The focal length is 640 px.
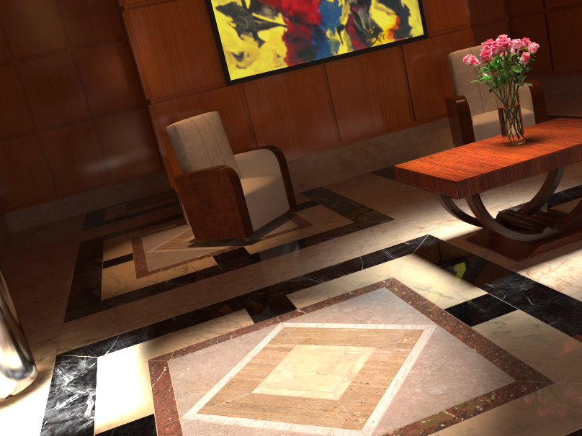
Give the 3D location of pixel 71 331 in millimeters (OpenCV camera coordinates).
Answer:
(-1298, 671, 3849)

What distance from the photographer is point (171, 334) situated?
3444 mm

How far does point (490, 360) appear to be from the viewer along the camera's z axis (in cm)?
244

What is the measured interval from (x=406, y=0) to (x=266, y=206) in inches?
98.5

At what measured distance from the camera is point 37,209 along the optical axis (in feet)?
24.8

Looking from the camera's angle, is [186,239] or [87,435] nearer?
[87,435]

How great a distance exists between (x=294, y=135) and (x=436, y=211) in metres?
1.91

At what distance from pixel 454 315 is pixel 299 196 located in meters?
3.19

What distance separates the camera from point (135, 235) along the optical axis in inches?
233

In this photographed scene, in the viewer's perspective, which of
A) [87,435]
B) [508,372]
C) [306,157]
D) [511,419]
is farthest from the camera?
[306,157]

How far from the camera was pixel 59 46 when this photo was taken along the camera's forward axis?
285 inches

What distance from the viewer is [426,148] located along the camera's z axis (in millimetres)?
6330

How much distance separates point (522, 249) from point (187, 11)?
3.55 m

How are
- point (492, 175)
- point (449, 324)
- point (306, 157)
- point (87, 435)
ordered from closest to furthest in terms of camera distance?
point (87, 435) → point (449, 324) → point (492, 175) → point (306, 157)

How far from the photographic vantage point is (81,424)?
2732 mm

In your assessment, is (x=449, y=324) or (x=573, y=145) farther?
(x=573, y=145)

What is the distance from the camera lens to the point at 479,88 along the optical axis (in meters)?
5.71

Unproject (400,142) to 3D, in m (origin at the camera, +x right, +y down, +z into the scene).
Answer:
(1.08, -0.75, 6.25)

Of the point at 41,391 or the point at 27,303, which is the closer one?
the point at 41,391

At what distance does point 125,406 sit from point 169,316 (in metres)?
0.95

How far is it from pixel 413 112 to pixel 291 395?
4.24 metres

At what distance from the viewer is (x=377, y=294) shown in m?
3.30

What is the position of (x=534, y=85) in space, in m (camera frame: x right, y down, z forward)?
(2.06, -1.12, 5.32)
